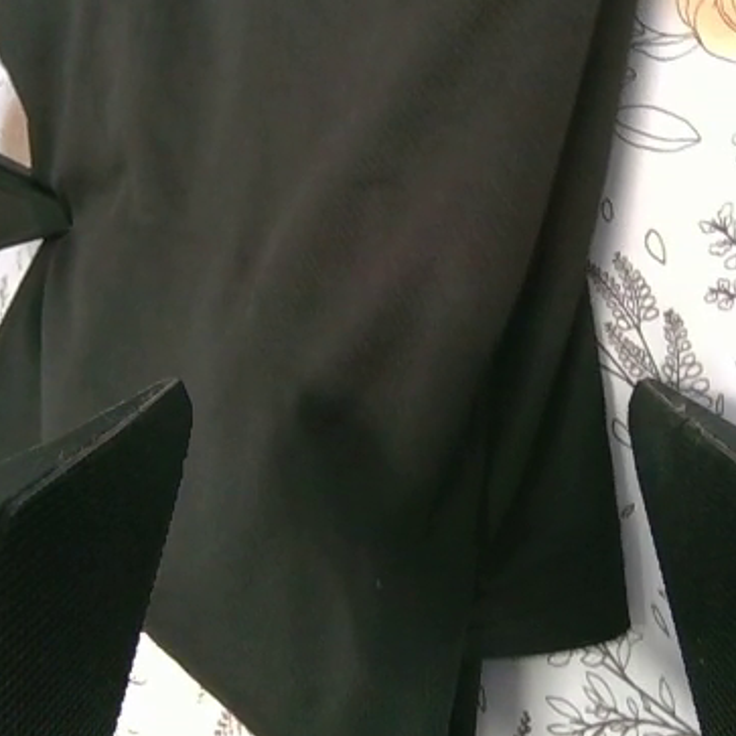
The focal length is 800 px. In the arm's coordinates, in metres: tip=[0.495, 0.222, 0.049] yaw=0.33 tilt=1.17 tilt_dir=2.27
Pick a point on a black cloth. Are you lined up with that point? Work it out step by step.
Black cloth: at (315, 183)
Spot straight below the gripper: (455, 397)
Gap right in the image ≈ -0.040 m
Gap up in the image ≈ 0.052 m
Image right, in the arm's axes = (cos(yaw), sin(yaw)) = (cos(0.33), sin(0.33)) = (0.946, 0.324)
Image up, in the arm's axes = (-sin(yaw), cos(yaw)) = (-0.324, 0.946)
Move = gap right · image right + gap up · image up = -0.040 · (0.946, 0.324) + 0.052 · (-0.324, 0.946) = (-0.055, 0.036) m
Target = tip + move = (0.495, 0.222) + (-0.055, 0.036) = (0.440, 0.258) m
Length of the move = √((-0.055)² + 0.036²) = 0.066 m
Lined up (within 0.02 m)? 0.066 ≥ 0.02, so no
